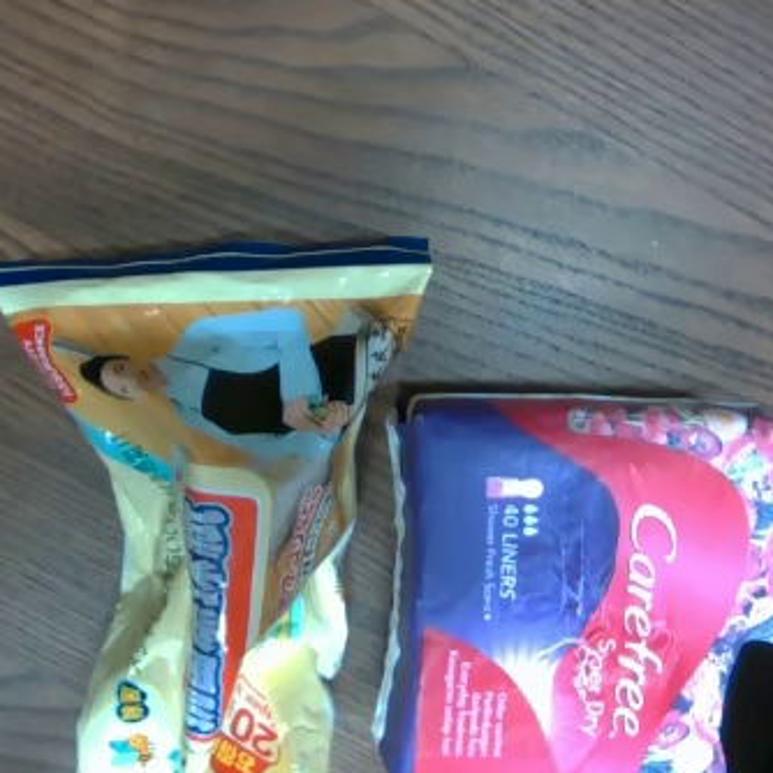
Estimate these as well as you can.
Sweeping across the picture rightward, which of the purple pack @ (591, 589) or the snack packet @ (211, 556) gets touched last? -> The purple pack.
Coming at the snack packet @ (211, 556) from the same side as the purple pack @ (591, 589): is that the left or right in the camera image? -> Right.
